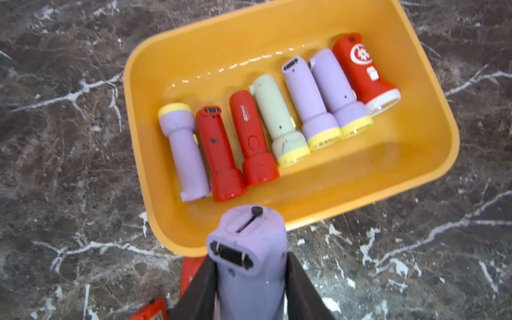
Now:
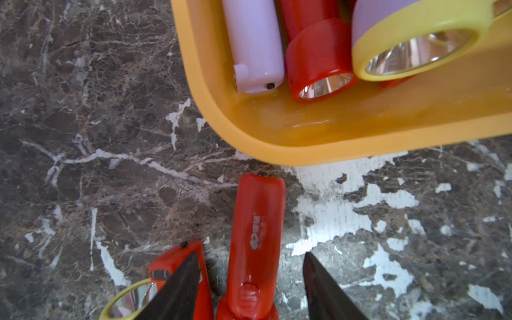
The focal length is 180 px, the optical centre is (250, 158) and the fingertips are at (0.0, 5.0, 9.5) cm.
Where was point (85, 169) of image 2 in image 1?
[82, 256]
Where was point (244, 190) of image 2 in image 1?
[185, 262]
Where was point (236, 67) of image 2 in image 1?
[181, 193]
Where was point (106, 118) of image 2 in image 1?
[98, 219]
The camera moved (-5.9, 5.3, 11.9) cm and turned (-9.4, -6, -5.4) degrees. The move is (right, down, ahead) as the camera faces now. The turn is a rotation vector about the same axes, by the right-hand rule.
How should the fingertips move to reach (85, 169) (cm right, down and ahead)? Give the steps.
Match in image 1: (82, 256)
Lens distortion: small, but non-square pixels can throw off triangulation
Estimated depth ≈ 16.9 cm
Right of the camera = (x - centre x) * depth / focal length = (85 - 250) * 16.9 / 180 = -15.5 cm
Down from the camera = (y - centre y) * depth / focal length = (169 - 158) * 16.9 / 180 = 1.0 cm
Offset = (right, down, depth) - fingertips = (-15.5, 1.0, 16.9) - (0.0, 5.0, 9.5) = (-15.5, -4.0, 7.4) cm
Between the fingers? no
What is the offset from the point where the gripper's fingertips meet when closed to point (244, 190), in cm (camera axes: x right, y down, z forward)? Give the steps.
Match in image 1: (185, 262)
Lens distortion: small
Without the rotation = (185, 262) rotated by (9.4, 6, 5.4) degrees = (202, 218)
Shift in x = 202 - 244 = -42 px
Pixels from centre = 202 - 250 = -48 px
Depth = (focal length * move right - pixels from centre * move ahead) / shift = (180 * (-5.9) - (-48) * 11.9) / (-42) = (-1062 - (-571.2)) / (-42) = -490.8 / (-42) = 11.7 cm
Right of the camera ≈ -0.4 cm
Down from the camera ≈ 1.9 cm
Offset = (right, down, depth) - fingertips = (-0.4, 1.9, 11.7) - (0.0, 5.0, 9.5) = (-0.4, -3.1, 2.2) cm
Between the fingers? no
